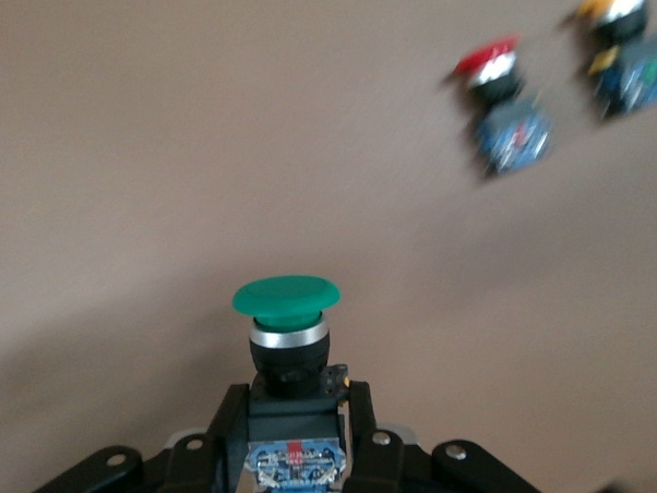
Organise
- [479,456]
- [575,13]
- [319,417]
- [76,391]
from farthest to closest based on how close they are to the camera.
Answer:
[76,391] → [575,13] → [319,417] → [479,456]

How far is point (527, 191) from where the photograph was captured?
0.975 feet

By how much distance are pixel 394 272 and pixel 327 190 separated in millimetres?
75

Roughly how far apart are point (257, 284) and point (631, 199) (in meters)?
0.28

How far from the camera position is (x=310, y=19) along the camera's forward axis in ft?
0.94

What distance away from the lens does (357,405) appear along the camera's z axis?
0.14 meters

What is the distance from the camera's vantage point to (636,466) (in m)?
0.31

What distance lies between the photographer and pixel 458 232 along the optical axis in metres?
0.30

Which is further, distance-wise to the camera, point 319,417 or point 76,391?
point 76,391

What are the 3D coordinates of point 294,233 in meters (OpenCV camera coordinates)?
(-0.024, -0.009, 0.299)

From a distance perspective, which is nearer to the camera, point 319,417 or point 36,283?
point 319,417

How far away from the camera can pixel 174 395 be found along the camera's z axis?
0.31 meters

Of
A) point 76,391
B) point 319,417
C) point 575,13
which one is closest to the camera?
point 319,417

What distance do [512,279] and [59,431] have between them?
353 mm

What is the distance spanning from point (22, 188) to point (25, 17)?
0.380 ft

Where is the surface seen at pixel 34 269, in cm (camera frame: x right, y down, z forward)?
(-21.3, 1.7, 30.1)

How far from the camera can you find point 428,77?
290 millimetres

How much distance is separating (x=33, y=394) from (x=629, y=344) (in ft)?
1.45

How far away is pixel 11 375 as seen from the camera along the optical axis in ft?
1.01

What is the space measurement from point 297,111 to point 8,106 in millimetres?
202

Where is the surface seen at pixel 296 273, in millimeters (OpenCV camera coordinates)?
(-23, 19, 302)

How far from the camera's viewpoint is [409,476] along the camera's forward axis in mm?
106
